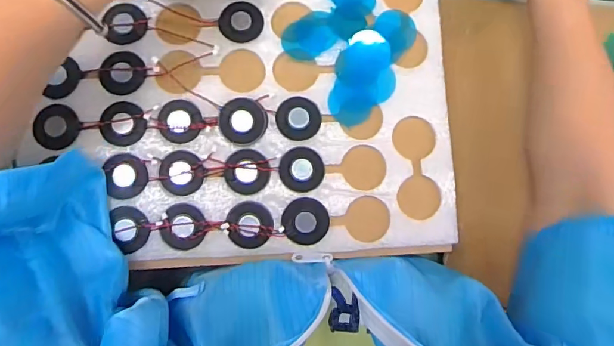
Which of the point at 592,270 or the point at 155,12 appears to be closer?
the point at 592,270

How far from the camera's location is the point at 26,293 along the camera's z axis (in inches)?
10.03

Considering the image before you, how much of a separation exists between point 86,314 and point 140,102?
156 mm

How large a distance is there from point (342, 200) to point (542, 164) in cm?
19.7

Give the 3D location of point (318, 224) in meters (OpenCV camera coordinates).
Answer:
(0.008, 0.038, 0.337)

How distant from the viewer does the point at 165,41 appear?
0.348 metres

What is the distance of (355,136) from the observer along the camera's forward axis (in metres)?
0.351

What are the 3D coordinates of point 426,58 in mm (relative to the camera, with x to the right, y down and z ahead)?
(96, -92, 364)

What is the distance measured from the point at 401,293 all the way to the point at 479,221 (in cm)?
18.6

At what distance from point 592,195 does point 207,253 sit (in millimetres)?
309

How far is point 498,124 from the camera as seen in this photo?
1.529 ft

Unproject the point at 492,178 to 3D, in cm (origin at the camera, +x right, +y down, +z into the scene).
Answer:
(18.9, 0.5, 46.1)

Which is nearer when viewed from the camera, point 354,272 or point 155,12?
point 354,272

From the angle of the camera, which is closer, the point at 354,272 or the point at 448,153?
the point at 354,272

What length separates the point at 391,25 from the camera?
1.196 ft

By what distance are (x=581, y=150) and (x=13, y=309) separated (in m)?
0.419

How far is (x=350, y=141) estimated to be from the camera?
350 mm

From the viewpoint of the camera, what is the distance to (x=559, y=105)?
0.397 m

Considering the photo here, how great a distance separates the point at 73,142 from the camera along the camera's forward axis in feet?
1.094

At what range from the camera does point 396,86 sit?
0.357 metres

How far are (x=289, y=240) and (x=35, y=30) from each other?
0.216 m
